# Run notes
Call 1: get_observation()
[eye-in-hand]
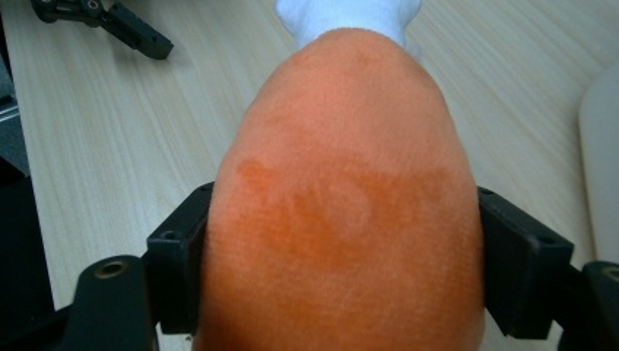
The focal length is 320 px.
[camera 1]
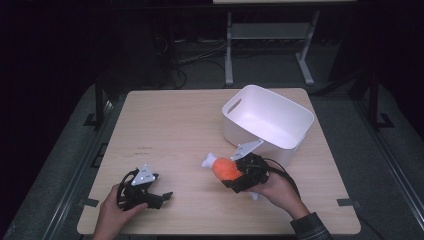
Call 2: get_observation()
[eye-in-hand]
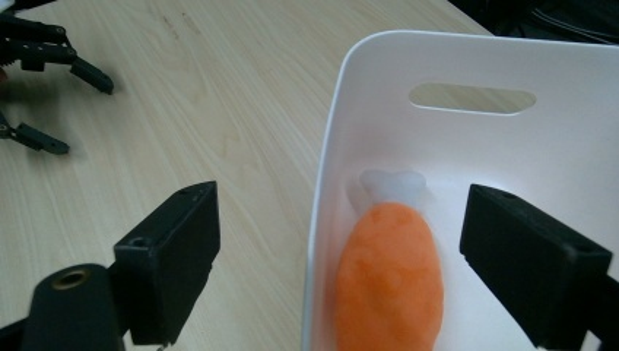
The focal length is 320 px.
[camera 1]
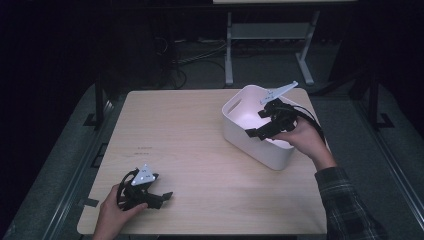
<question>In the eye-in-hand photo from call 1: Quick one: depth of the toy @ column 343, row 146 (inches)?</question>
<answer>That's 2.6 inches.</answer>
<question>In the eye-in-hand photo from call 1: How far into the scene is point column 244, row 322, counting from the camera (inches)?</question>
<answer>Around 2.5 inches.</answer>
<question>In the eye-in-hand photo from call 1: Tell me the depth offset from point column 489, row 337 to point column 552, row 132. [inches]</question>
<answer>Point column 552, row 132 is farther by 1.8 inches.</answer>
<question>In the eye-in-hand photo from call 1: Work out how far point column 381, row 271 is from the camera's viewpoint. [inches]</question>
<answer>2.4 inches.</answer>
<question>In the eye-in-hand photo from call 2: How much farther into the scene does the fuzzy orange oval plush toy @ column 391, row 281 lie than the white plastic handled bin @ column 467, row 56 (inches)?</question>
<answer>It's 1.7 inches farther away.</answer>
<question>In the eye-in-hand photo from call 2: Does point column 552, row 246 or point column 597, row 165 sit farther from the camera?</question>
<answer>That would be point column 597, row 165.</answer>
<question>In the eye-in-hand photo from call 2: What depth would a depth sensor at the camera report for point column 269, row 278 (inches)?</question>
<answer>Looks like 10.3 inches.</answer>
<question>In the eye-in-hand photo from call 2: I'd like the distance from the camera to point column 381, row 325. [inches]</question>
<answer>It's about 8.7 inches away.</answer>
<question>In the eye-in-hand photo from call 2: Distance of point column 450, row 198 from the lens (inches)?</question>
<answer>It's about 11.3 inches away.</answer>
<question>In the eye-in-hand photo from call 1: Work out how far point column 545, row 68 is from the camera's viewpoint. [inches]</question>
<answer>8.5 inches.</answer>
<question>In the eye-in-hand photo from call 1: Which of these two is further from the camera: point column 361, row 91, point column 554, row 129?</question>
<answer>point column 554, row 129</answer>
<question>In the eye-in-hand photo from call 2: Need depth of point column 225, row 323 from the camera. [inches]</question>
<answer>The depth is 9.7 inches.</answer>
